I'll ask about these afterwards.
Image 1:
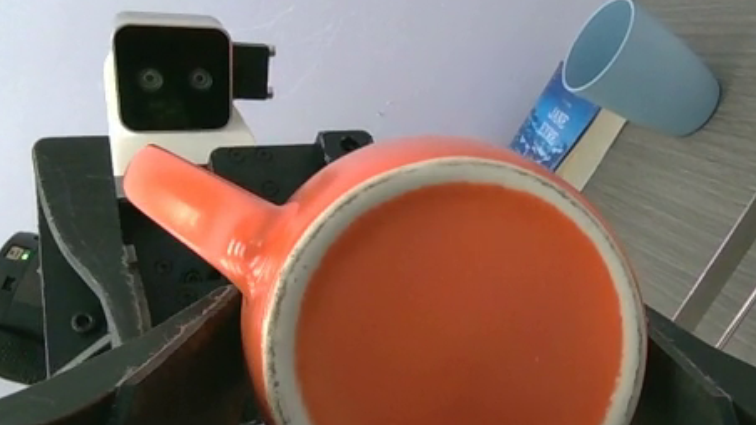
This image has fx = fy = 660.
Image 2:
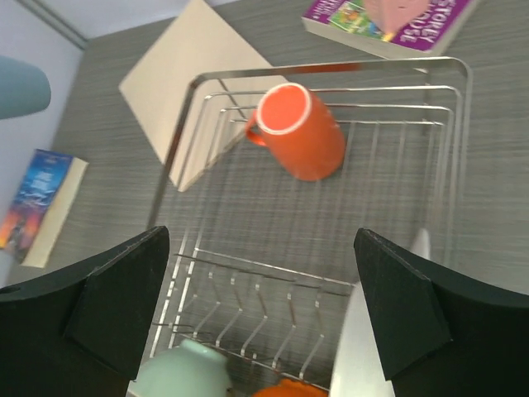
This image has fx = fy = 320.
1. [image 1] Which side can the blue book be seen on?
right
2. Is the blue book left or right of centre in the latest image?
left
